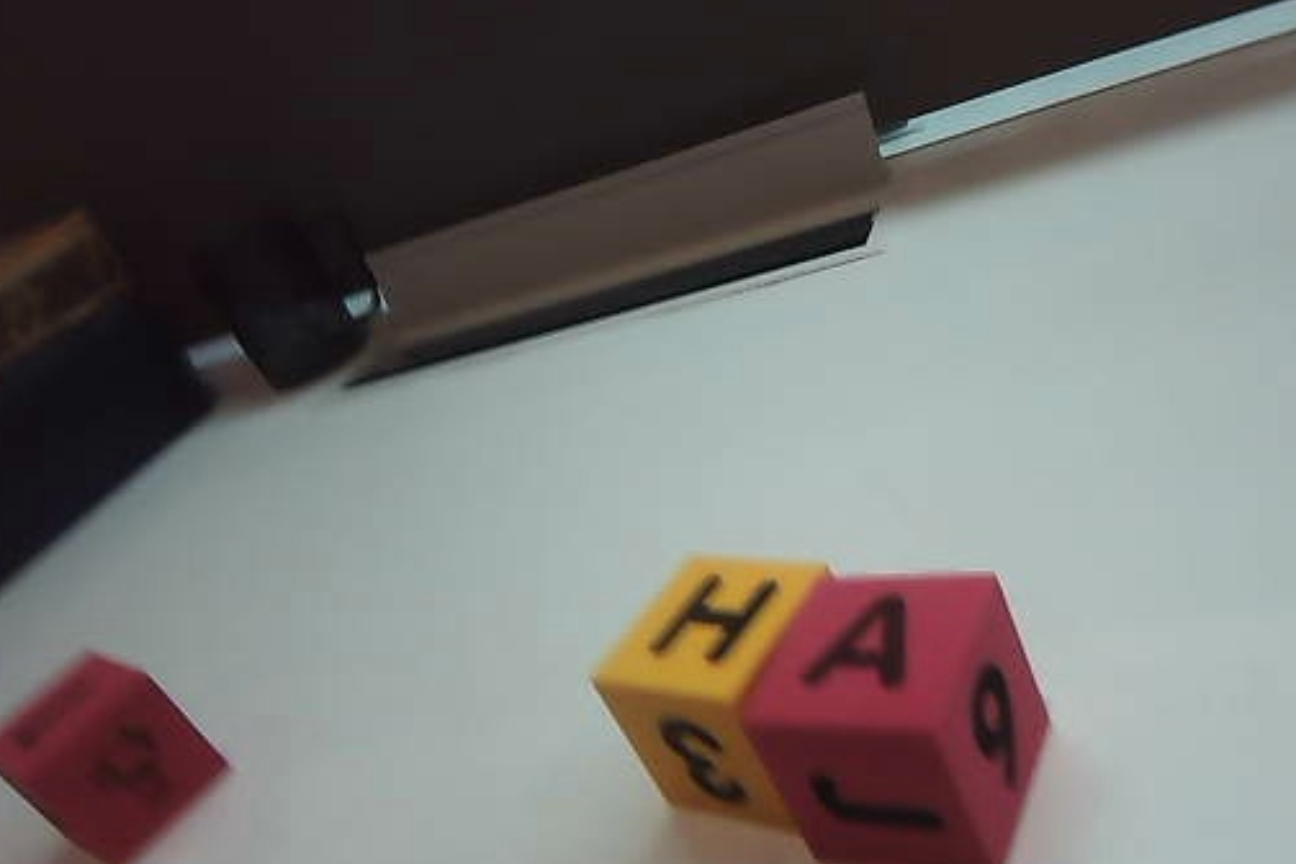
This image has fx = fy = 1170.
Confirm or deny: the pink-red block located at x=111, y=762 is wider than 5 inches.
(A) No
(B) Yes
A

